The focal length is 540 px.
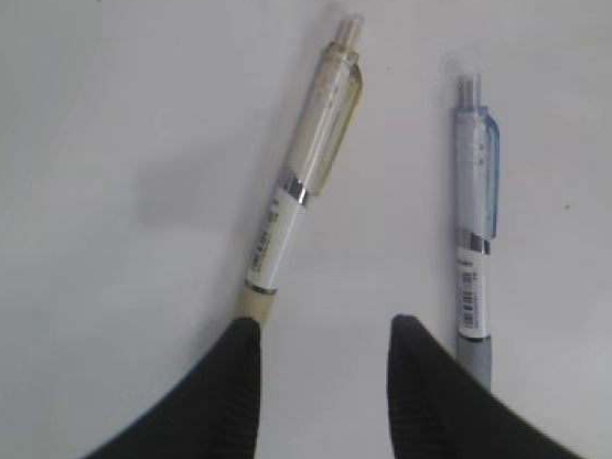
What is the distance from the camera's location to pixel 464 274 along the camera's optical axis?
19.5 cm

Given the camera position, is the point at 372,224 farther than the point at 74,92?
Yes

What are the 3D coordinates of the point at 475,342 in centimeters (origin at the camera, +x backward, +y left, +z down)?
(-19.9, -6.2, 4.1)

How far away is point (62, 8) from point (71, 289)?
8.9cm

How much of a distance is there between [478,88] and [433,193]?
0.127 ft

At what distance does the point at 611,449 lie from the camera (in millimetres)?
231

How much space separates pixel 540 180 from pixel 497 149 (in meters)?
0.024

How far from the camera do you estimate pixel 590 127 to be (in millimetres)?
196

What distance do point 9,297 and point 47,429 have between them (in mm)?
50

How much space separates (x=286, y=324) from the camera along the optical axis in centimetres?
19.8

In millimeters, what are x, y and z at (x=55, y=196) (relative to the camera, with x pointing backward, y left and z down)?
(-177, 80, -11)

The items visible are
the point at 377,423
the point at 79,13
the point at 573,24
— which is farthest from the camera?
the point at 377,423

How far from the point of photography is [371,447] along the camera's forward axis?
0.704ft

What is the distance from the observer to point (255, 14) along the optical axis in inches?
6.77

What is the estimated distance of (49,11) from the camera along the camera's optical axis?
16.4 cm

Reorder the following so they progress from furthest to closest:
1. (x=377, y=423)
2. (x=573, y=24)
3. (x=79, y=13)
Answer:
(x=377, y=423)
(x=573, y=24)
(x=79, y=13)

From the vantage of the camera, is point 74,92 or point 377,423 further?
point 377,423

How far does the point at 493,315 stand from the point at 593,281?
0.042 m

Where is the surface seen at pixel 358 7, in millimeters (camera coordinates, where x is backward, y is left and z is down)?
(-176, -17, -73)

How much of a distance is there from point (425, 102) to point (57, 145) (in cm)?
12.1

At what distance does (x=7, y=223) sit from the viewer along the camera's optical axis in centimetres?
17.7

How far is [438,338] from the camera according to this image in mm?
208

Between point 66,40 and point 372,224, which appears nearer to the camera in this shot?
point 66,40
